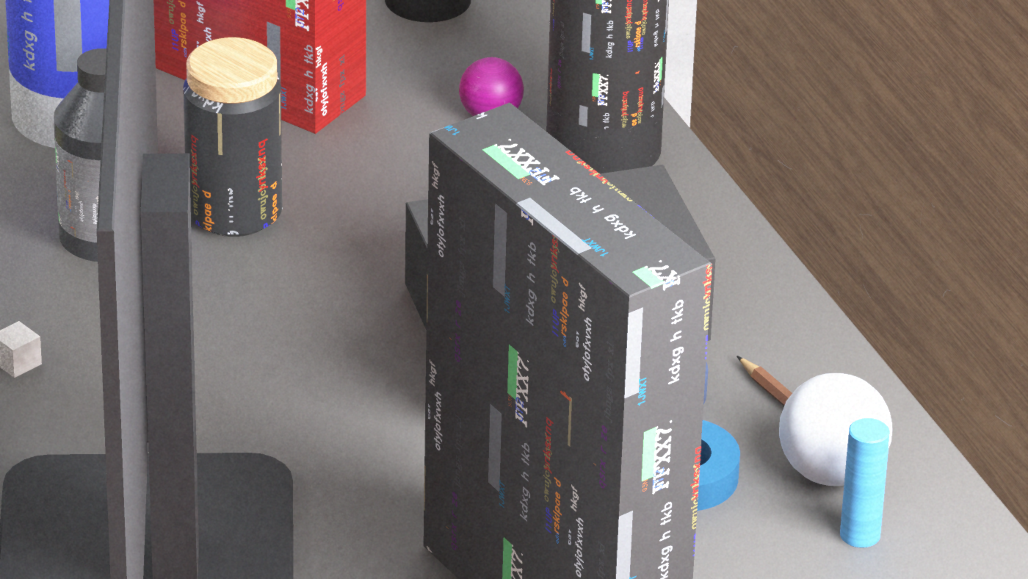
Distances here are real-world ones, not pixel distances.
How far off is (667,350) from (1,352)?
21.26 inches

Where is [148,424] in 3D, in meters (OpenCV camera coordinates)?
(-0.201, 0.074, 2.440)

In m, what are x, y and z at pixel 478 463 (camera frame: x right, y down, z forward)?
(-0.020, 0.097, 2.483)

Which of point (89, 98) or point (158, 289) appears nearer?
point (158, 289)

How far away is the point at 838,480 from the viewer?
8.541 feet

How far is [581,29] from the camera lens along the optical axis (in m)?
2.819

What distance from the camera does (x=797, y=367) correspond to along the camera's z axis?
8.933ft

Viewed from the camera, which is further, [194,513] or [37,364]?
[37,364]

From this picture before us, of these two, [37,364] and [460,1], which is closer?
[37,364]

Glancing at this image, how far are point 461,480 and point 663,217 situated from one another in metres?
0.303

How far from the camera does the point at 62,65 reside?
2.857 m

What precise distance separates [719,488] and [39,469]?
400 millimetres

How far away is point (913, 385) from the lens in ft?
10.550

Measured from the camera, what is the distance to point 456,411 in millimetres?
2485

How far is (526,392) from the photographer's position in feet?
7.906

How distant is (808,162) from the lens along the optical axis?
3298 mm

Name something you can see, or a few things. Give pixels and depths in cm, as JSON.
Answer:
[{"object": "ball", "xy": [827, 424], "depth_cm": 258.7}]

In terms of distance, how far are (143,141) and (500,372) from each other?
23.7 centimetres
